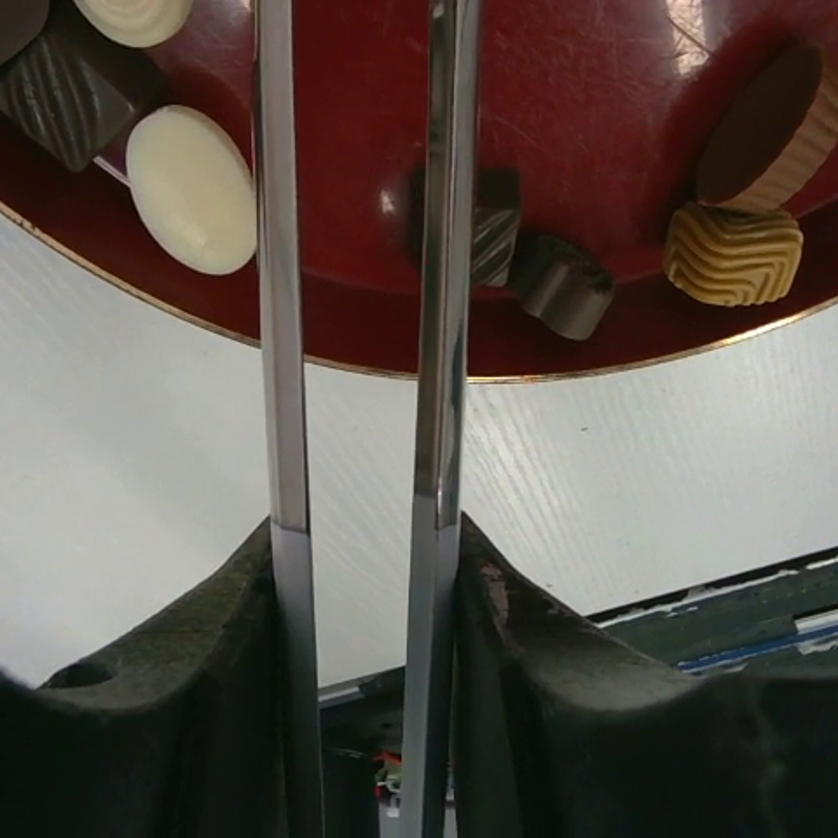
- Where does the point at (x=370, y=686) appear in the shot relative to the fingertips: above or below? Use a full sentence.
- The point at (x=370, y=686) appears below the fingertips in the shot.
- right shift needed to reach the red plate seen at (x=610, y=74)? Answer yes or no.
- Yes.
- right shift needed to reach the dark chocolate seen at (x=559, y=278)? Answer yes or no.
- Yes.
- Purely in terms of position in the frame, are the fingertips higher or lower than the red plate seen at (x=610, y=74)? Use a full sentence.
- The fingertips are lower in the frame.
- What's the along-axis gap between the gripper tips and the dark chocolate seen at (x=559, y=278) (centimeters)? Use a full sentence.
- Looking down the gripper's axis, the fingertips are behind the dark chocolate seen at (x=559, y=278) by 6.5 centimeters.
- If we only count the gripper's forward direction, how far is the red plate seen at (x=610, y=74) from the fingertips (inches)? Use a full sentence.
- Along the gripper's pointing direction, the red plate seen at (x=610, y=74) lies ahead of the fingertips by 3.5 inches.
